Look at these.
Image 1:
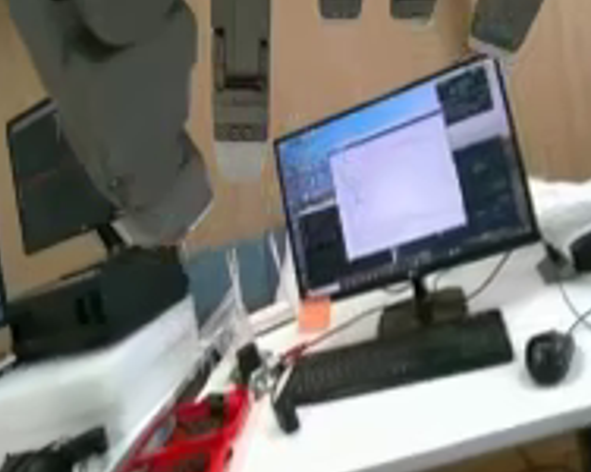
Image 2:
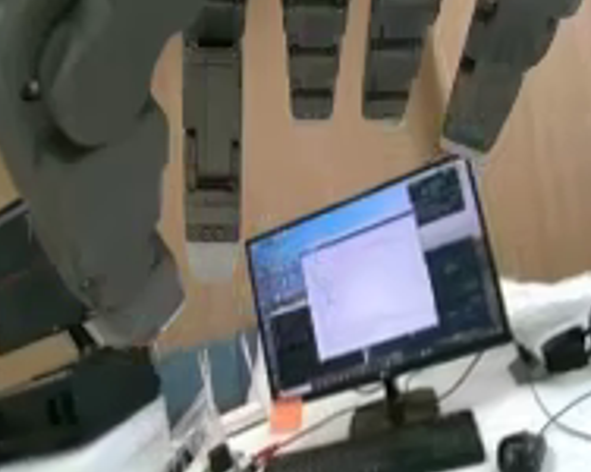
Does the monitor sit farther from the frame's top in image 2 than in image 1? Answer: yes
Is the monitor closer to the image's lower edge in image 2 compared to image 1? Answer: yes
